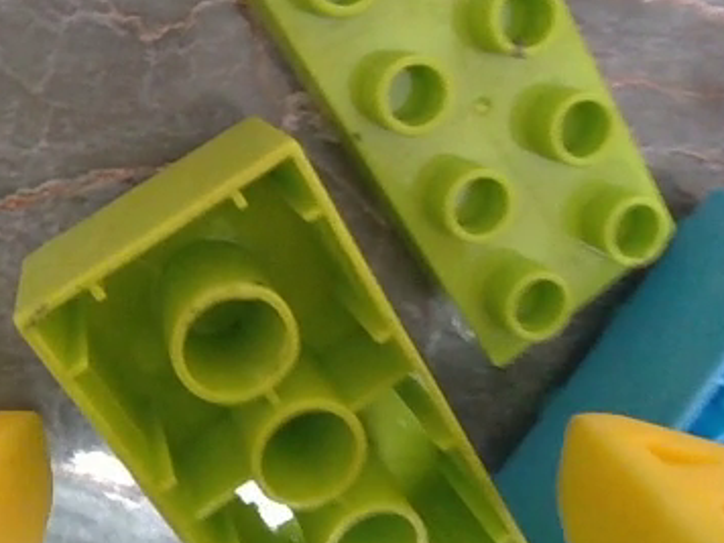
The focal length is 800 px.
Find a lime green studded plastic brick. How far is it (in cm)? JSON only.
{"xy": [232, 236], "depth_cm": 9.3}
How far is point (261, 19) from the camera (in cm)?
9.8
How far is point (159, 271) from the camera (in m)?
0.091
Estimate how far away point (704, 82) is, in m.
0.117
